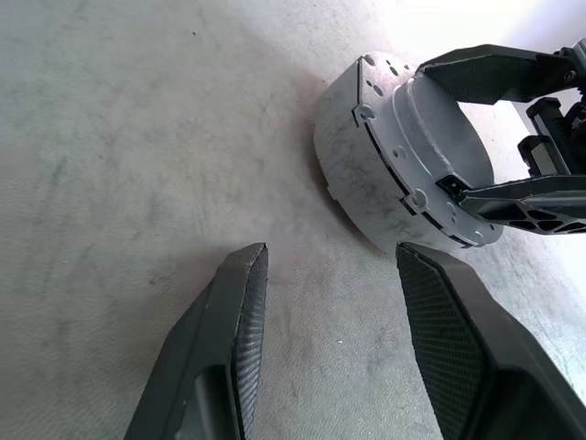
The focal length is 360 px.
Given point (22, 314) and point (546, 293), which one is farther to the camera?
point (546, 293)

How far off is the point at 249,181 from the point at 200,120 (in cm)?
2.6

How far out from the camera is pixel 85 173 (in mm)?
91

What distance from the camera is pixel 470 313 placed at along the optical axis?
0.065 metres

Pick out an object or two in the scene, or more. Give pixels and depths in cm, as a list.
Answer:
- wider screw-holed flange [403, 156]: 12.7 cm

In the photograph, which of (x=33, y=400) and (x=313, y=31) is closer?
(x=33, y=400)

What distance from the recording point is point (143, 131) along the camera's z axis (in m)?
0.107

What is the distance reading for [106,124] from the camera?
10.1cm

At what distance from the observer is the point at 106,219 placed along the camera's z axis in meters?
0.090

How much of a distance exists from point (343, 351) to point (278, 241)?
0.043 meters

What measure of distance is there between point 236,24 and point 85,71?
0.263ft

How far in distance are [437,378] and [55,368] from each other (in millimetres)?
78

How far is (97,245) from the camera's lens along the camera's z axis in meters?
0.086

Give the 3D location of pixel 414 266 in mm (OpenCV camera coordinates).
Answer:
(33, 12, 99)

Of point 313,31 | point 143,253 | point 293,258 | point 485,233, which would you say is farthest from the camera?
point 313,31

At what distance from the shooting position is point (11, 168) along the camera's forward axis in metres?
0.081

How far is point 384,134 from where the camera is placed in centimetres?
12.6

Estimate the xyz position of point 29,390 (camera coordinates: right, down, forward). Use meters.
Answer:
(-0.051, 0.033, 0.068)
